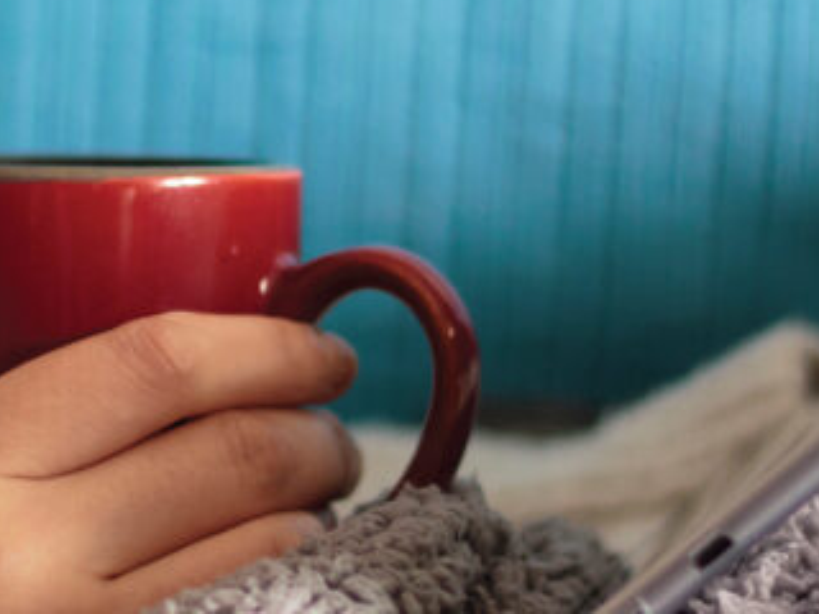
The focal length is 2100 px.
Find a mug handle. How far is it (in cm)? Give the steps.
Pixel: (436, 323)
Opposite edges: (336, 251), (472, 436)
Size in the image = √((472 - 336)² + (436 - 251)²) = 230 px
Real size ≈ 4.1 cm
Distance from the camera = focal length × real size / size in the image = 2100 × 4.1 / 230 = 37.4 cm
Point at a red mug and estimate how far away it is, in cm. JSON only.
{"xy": [80, 269], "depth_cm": 36.4}
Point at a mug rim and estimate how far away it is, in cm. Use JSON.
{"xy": [24, 165], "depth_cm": 38.6}
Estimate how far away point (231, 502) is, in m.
0.375
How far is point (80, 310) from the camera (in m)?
0.367
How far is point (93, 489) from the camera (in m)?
0.367
